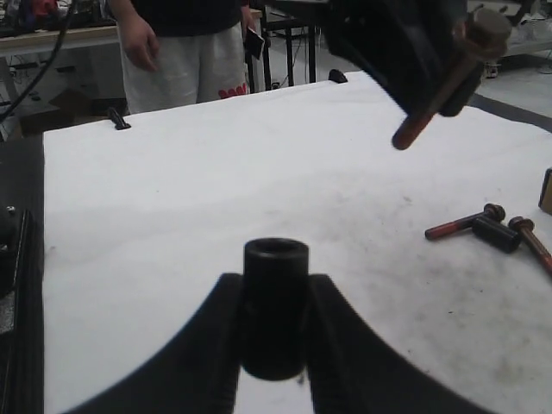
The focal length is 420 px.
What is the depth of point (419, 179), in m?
0.468
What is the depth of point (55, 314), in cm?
31.7
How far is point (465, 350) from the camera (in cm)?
27.0
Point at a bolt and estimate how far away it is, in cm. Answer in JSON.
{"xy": [495, 211], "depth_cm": 38.0}
